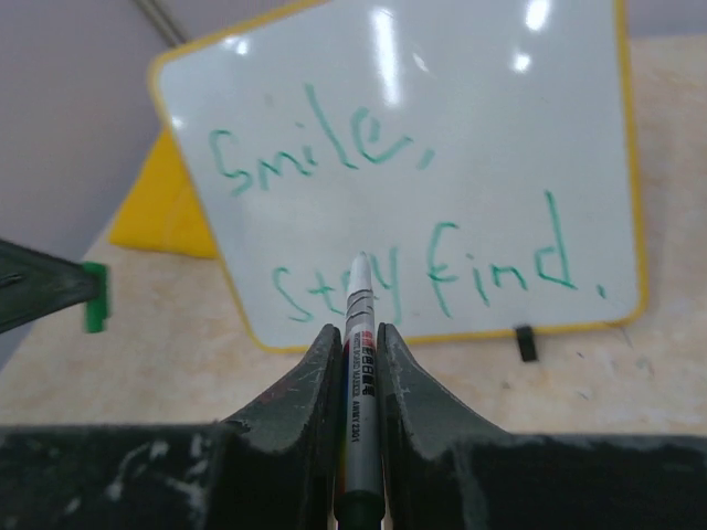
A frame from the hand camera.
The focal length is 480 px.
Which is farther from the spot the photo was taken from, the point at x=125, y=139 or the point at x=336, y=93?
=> The point at x=125, y=139
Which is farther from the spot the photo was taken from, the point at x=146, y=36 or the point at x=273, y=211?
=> The point at x=146, y=36
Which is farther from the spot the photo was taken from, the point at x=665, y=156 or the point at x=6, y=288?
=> The point at x=665, y=156
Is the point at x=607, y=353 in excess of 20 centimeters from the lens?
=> Yes
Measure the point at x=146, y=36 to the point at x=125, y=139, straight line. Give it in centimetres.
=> 17.9 centimeters
